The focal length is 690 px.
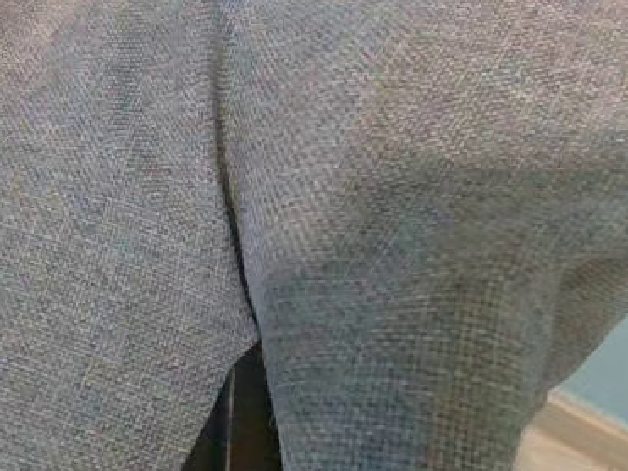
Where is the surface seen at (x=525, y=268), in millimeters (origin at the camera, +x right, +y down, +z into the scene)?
(23, 4, 78)

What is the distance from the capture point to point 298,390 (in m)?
0.075

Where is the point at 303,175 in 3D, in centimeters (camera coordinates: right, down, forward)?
(-0.1, -0.7, 8.4)

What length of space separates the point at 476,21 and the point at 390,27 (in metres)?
0.011

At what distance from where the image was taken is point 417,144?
0.081 m

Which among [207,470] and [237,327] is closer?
[207,470]

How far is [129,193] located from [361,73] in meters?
0.042

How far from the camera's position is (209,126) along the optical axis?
0.352ft

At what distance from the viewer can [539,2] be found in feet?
0.307

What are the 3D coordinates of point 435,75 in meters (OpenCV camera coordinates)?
(0.015, -0.020, 0.086)

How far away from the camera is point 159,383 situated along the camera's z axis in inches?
3.81

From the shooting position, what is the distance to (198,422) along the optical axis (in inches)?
3.73

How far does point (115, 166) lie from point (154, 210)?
0.011m

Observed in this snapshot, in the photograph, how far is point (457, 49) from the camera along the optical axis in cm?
8.8

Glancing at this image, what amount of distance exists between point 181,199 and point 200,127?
0.039ft

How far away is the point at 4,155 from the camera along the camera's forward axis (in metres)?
0.112

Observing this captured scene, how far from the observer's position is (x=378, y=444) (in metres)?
0.067

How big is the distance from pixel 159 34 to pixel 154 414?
0.215 feet

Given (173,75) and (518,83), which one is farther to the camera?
(173,75)

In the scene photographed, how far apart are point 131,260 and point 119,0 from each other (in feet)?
0.179
